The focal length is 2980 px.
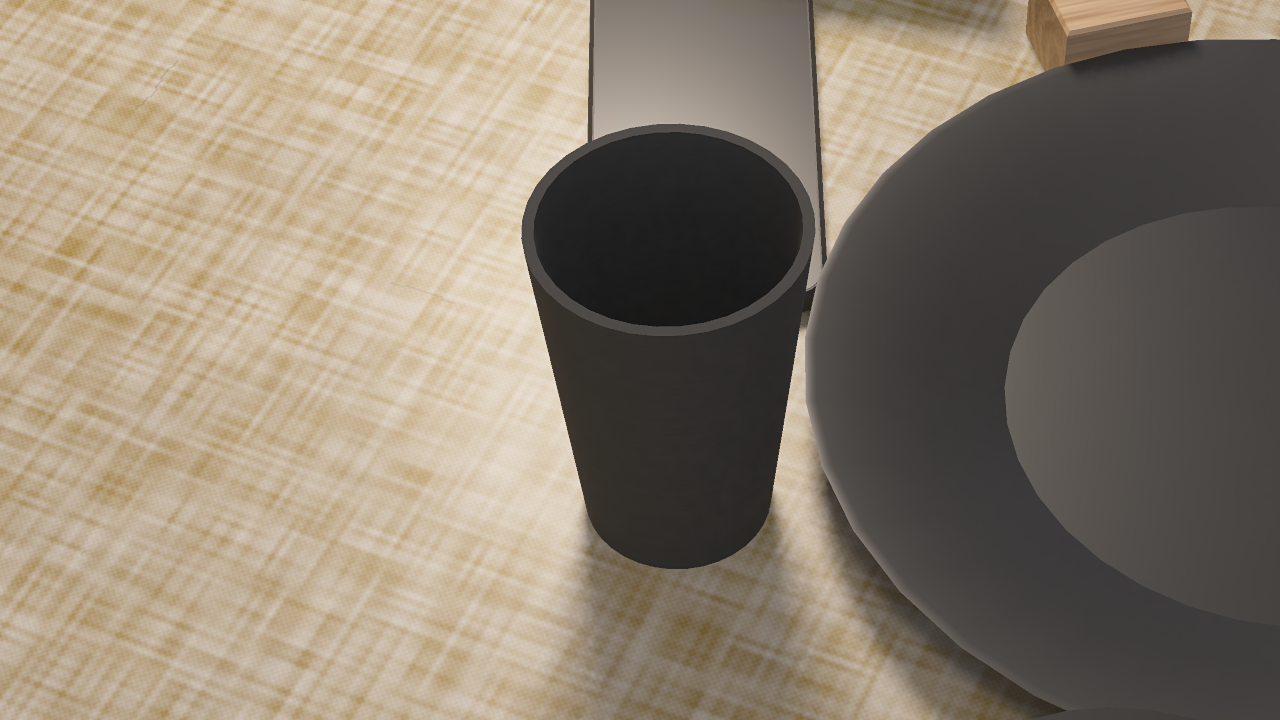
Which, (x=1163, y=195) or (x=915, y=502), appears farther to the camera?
(x=1163, y=195)

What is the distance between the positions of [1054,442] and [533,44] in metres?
0.223

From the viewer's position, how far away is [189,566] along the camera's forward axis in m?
0.797

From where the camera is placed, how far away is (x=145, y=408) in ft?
2.737

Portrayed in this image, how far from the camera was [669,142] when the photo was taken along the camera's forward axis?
753mm

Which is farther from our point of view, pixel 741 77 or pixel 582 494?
pixel 741 77

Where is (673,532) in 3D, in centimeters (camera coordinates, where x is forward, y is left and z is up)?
(77.6, -0.9, -4.5)

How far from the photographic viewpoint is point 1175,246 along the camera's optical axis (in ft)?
2.810

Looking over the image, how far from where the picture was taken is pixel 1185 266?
0.851 m

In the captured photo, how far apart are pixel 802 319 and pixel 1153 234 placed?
10.5 cm

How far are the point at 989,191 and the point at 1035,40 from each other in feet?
0.245

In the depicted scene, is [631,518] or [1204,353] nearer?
[631,518]

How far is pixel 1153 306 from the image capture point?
841 millimetres

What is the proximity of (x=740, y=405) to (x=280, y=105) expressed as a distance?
0.786 ft

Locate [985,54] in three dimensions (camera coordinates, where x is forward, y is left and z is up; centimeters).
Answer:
(91.8, -10.6, 9.4)

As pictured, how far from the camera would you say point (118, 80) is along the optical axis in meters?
0.923

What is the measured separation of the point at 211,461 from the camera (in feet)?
2.693

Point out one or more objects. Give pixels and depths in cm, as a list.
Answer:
- cup (672, 390): 72.3 cm
